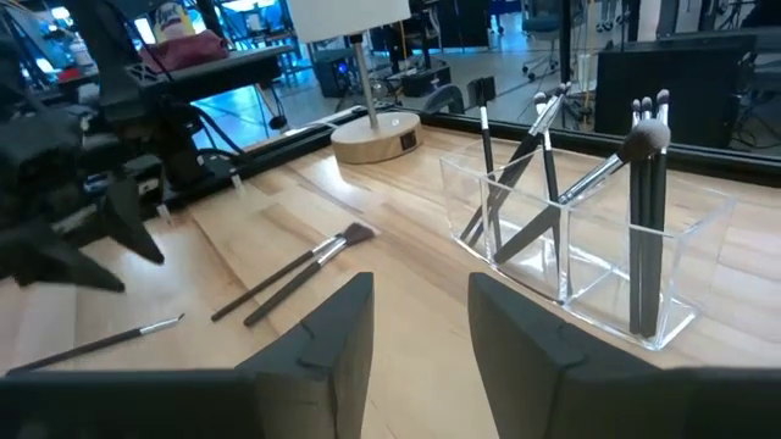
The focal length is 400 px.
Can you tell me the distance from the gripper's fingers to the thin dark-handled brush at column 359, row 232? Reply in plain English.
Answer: The gap between the jaw tips and the thin dark-handled brush at column 359, row 232 is about 292 millimetres.
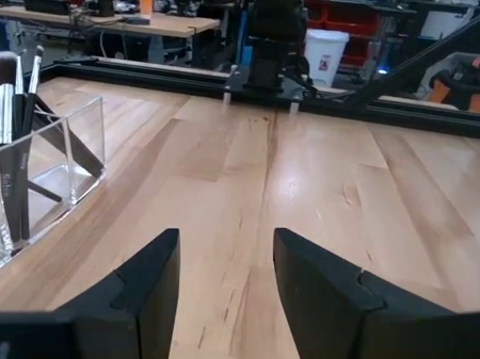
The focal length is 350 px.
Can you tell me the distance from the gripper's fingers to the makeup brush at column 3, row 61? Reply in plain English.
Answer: The gap between the jaw tips and the makeup brush at column 3, row 61 is about 235 millimetres.
